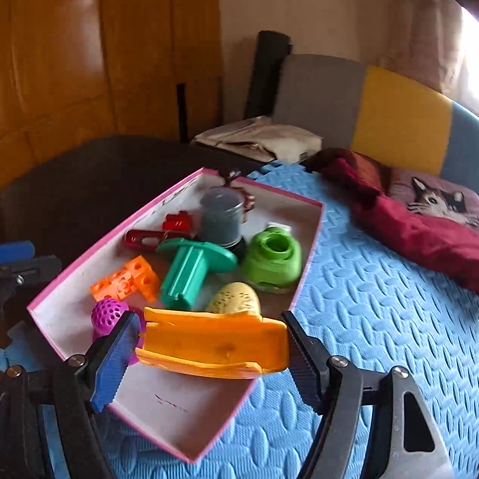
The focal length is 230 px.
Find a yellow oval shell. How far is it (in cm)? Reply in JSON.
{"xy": [236, 297], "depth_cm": 17.2}
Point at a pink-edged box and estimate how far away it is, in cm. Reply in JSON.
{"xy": [183, 413], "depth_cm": 13.4}
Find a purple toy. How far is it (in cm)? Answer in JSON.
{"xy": [107, 311], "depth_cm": 15.2}
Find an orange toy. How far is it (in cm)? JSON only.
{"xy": [136, 275], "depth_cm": 20.1}
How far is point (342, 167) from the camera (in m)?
0.355
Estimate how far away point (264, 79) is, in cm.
86.1
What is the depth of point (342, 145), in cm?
72.9
